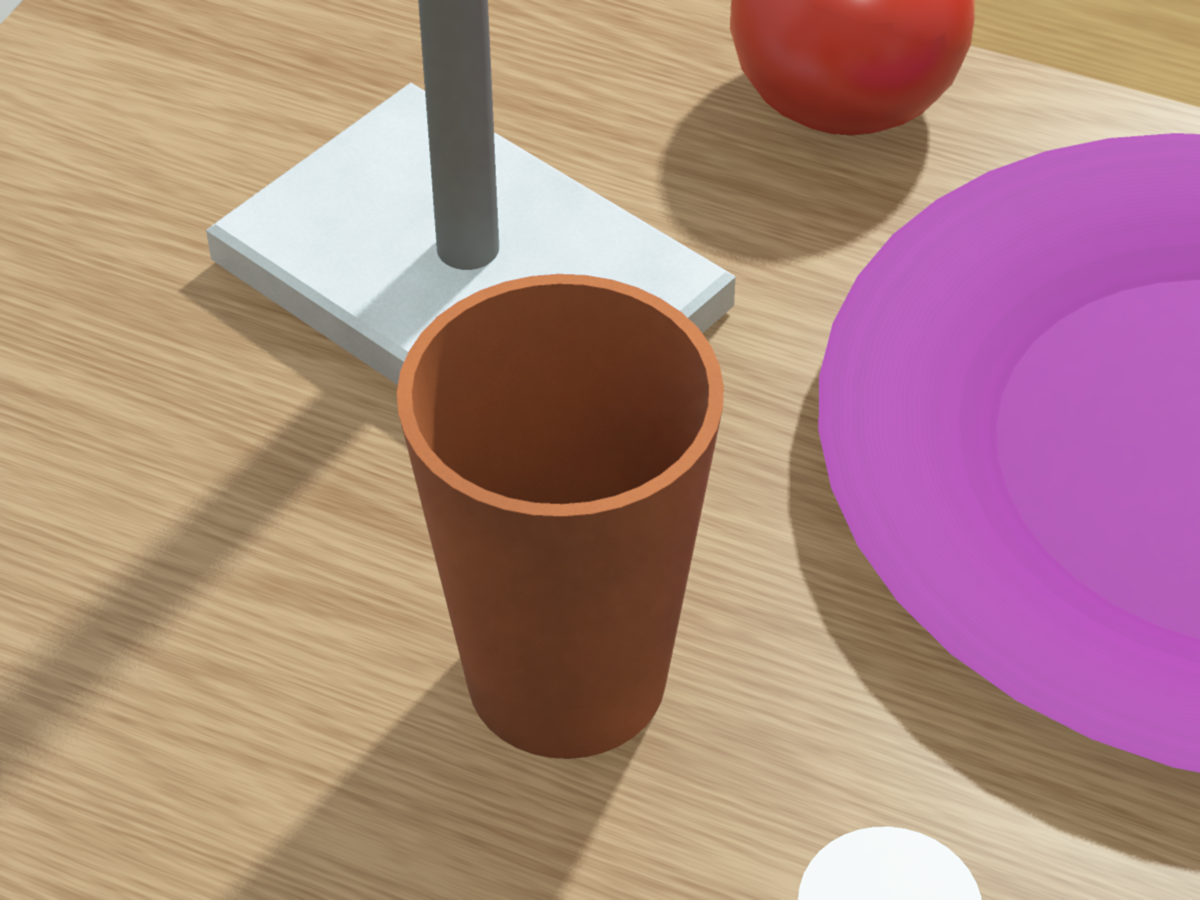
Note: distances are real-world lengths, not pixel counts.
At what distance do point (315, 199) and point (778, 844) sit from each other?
0.225 metres

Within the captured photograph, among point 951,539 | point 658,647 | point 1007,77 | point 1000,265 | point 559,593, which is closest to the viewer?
point 559,593

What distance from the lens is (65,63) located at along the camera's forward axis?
0.721m

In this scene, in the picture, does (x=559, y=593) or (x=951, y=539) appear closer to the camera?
(x=559, y=593)

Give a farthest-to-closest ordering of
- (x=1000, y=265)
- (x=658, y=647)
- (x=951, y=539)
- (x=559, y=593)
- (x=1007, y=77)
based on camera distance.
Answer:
(x=1007, y=77) > (x=1000, y=265) > (x=951, y=539) > (x=658, y=647) > (x=559, y=593)

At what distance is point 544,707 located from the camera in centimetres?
54.3

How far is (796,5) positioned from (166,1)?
0.659 ft

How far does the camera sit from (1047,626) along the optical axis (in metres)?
0.572

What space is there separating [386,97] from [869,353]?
0.174m

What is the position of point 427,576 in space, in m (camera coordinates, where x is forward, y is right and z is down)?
(0.596, -0.042, 0.031)

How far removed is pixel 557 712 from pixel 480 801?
0.096 feet

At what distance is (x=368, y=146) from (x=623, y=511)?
22.5cm

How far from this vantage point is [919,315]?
0.636 meters

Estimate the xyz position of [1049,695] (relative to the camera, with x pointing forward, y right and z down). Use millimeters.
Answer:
(555, 101, 55)

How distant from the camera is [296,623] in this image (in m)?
0.587

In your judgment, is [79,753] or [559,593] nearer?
[559,593]

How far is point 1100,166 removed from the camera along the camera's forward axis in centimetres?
67.0

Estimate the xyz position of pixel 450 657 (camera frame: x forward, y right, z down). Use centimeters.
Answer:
(58.0, -3.5, 4.9)

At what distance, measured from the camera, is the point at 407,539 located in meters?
0.604

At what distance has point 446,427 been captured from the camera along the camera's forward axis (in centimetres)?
52.8

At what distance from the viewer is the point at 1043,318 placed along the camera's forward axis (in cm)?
64.5

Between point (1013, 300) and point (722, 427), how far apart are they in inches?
3.38

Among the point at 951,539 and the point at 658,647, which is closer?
the point at 658,647
